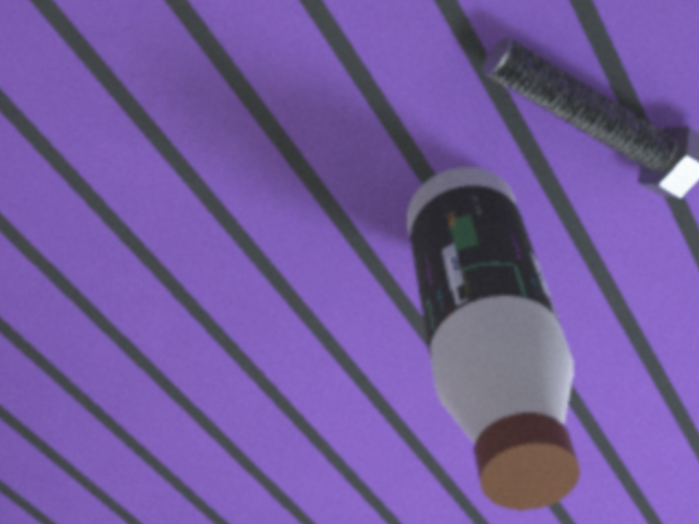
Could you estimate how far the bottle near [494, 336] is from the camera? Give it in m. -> 0.298 m
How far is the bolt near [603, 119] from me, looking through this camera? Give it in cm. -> 35.5 cm
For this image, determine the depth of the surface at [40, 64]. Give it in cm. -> 35.1 cm
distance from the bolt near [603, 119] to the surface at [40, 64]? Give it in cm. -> 21.6 cm
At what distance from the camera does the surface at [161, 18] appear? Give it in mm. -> 343 mm
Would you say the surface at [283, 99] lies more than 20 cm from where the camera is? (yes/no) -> Yes
